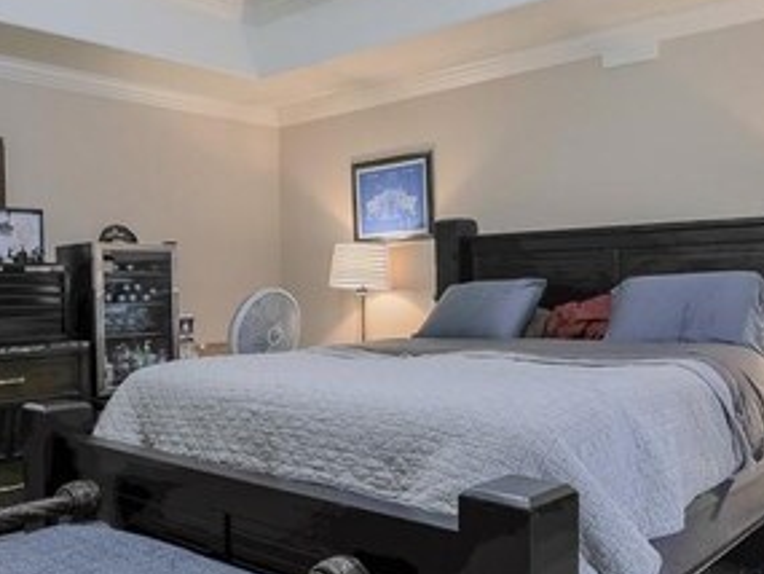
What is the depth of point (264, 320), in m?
3.730
